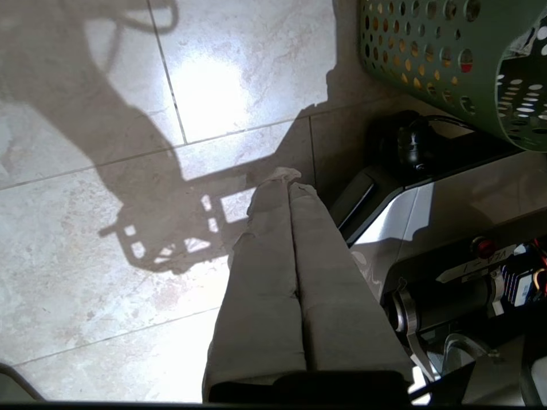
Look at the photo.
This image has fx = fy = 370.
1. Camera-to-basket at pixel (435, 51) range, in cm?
39.9 centimeters.
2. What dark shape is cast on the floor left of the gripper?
Shadow
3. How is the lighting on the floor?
Bright glare with strong shadows
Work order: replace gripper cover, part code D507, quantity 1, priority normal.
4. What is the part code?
D507
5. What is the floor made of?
Tile
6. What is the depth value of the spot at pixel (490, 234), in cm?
Depth: 48.8 centimeters.
